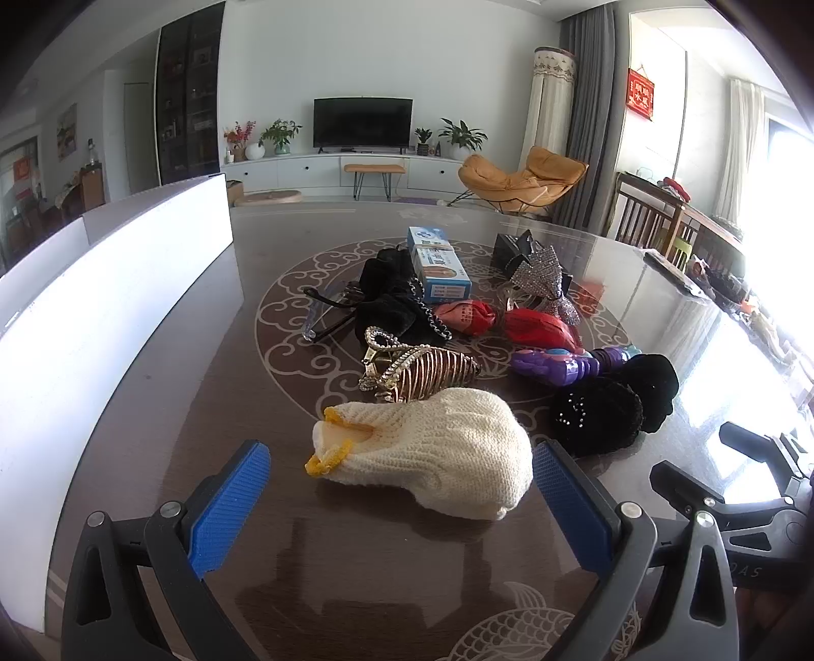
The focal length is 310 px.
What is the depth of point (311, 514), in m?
0.13
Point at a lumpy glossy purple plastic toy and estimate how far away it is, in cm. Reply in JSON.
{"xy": [554, 364], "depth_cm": 17.2}
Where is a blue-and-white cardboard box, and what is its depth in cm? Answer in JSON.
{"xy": [437, 265], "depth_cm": 28.6}
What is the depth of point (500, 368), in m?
0.22
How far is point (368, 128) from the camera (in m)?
2.29
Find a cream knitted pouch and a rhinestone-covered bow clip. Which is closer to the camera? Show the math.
Cream knitted pouch: at (437, 452), depth ~ 11.8 cm
Rhinestone-covered bow clip: at (544, 280), depth ~ 22.1 cm
Depths: 11.8 < 22.1
Closer: cream knitted pouch
